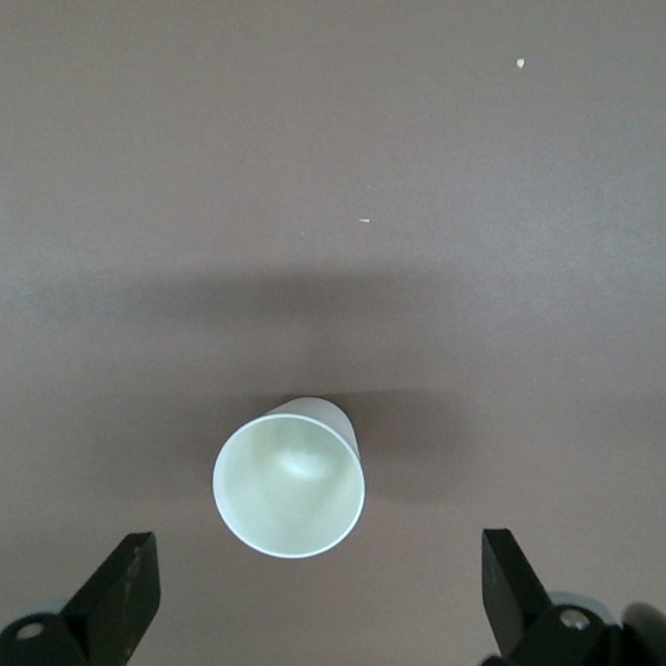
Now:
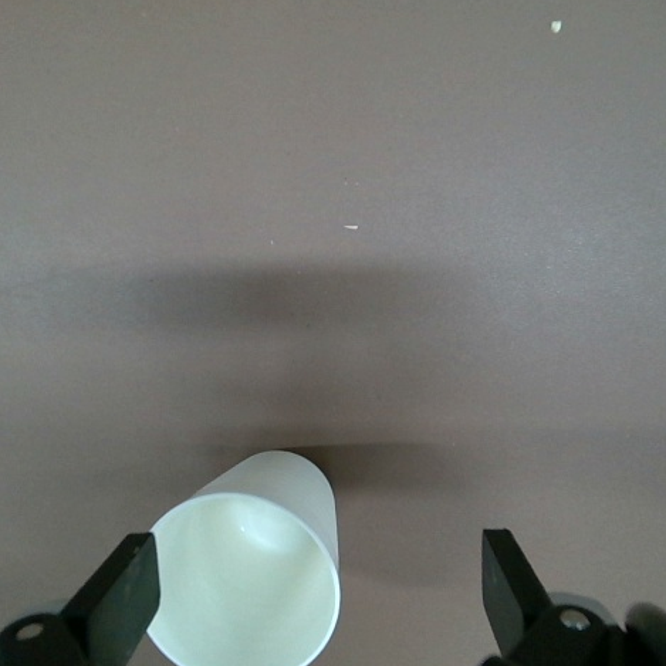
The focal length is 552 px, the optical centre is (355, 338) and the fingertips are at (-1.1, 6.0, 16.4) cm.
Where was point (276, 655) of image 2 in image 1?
[313, 539]
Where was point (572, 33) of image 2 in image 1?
[533, 68]
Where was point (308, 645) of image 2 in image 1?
[338, 531]
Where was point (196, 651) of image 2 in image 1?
[256, 535]
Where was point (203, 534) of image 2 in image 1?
[253, 458]
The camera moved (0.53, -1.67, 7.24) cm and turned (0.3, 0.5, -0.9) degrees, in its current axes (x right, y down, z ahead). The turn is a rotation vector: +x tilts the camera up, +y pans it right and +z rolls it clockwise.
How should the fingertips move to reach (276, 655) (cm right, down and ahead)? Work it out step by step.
In image 1: (313, 539)
Lens distortion: small
With the camera's turn undone = (313, 539) rotated by (-0.3, -0.5, 0.9) degrees = (305, 542)
Shift in y = 542 - 655 = -113 px
Pixels from centre = 542 - 338 = 204 px
Depth = (focal length · move down - pixels from centre · move ahead) / shift = (552 · (-1.67) - 204 · 7.24) / (-113) = (-921.84 - 1476.96) / (-113) = -2398.8 / (-113) = 21.2 cm
Right of the camera = (x - centre x) · depth / focal length = (276 - 355) · 21.2 / 552 = -3.0 cm
Down from the camera = (y - centre y) · depth / focal length = (655 - 338) · 21.2 / 552 = 12.2 cm
Offset = (right, down, depth) - fingertips = (-3.0, 12.2, 21.2) - (-1.1, 6.0, 16.4) = (-1.9, 6.2, 4.8) cm
Between the fingers? no
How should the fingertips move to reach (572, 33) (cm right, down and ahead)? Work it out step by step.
In image 1: (533, 68)
Lens distortion: small
With the camera's turn undone = (533, 68) rotated by (-0.3, -0.5, 0.9) degrees = (531, 75)
Shift in y = 75 - 33 = 42 px
Pixels from centre = 75 - 338 = -263 px
Depth = (focal length · move down - pixels from centre · move ahead) / shift = (552 · (-1.67) - (-263) · 7.24) / 42 = (-921.84 - (-1904.12)) / 42 = 982.28 / 42 = 23.4 cm
Right of the camera ≈ 9.3 cm
Down from the camera ≈ -13.2 cm
Offset = (right, down, depth) - fingertips = (9.3, -13.2, 23.4) - (-1.1, 6.0, 16.4) = (10.4, -19.2, 7.0) cm
Between the fingers? no
